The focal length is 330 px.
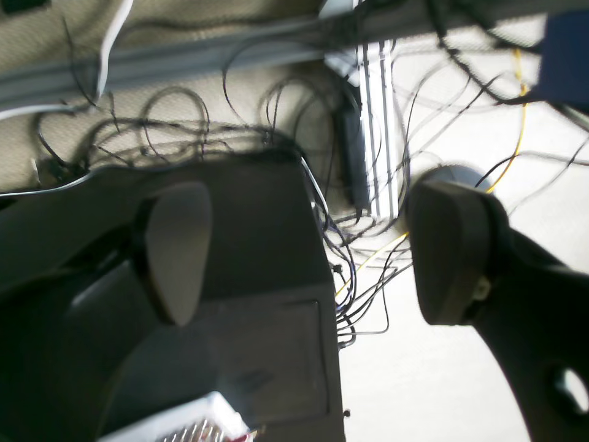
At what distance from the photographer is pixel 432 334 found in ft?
3.061

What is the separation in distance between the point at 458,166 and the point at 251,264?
0.658 meters

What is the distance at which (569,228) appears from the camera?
0.864 m

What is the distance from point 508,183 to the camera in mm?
803

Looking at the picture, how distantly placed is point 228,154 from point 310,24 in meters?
0.296

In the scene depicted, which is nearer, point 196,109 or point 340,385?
point 340,385

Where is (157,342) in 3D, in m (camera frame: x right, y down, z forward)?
(-0.113, 0.101, 0.284)

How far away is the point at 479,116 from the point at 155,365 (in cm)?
78.0

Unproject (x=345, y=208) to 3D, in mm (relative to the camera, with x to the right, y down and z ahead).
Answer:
(117, -28, 748)

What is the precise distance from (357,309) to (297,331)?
0.636m

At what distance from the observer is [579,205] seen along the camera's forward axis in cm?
83.7

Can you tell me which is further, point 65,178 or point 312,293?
point 65,178

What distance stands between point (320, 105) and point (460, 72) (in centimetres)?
30.9

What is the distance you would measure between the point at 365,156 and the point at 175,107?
0.395 m

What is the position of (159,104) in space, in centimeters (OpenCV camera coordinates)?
(-26.5, -23.1, 68.1)

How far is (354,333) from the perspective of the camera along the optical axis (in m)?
0.921

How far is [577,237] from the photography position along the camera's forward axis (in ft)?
2.877

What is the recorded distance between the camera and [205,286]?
0.277 metres

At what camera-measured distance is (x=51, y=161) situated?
716 mm

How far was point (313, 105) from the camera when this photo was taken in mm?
680

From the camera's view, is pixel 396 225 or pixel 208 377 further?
pixel 396 225
